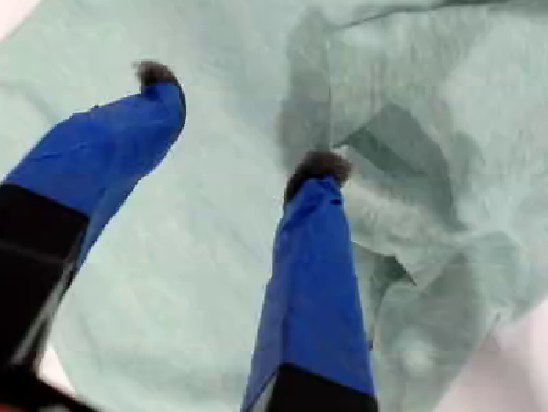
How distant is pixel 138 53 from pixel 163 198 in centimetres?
6.8

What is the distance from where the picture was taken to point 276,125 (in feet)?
0.951

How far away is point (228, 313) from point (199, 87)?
0.352 ft

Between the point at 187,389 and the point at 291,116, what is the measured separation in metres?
0.155

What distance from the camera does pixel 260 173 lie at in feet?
0.982

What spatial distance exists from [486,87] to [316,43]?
74 mm

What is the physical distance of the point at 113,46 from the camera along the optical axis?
31.7 centimetres

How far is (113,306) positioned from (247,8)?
170mm

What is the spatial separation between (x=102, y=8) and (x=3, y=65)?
7.2cm

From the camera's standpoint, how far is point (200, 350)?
0.338 metres

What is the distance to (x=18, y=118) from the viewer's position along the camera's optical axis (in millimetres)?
356

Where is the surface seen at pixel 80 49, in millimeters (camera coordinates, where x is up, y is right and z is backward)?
(74, -91, -326)

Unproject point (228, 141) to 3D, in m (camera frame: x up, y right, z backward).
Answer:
(0.029, -0.020, -0.302)

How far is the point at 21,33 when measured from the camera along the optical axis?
13.41 inches

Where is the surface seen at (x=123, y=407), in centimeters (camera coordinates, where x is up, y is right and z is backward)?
(-11.0, -8.2, -37.1)

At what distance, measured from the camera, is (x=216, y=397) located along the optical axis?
340 millimetres

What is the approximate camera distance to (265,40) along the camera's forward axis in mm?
281

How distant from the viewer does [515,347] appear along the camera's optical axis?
0.266 m
